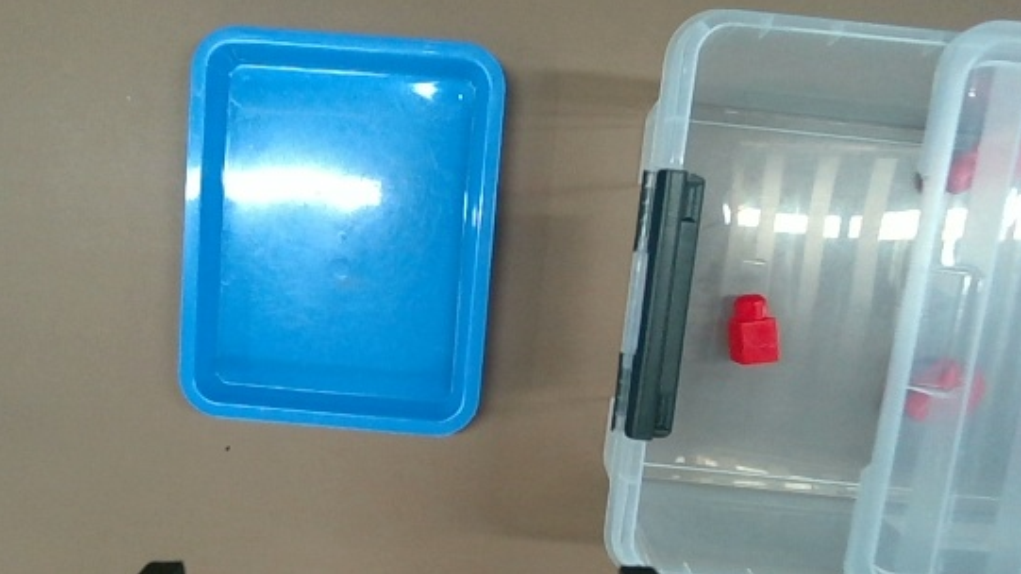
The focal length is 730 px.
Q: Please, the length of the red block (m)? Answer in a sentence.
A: A ruler laid along the red block would read about 0.061 m.
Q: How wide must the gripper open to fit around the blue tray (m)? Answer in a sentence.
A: The blue tray is approximately 0.266 m in width.
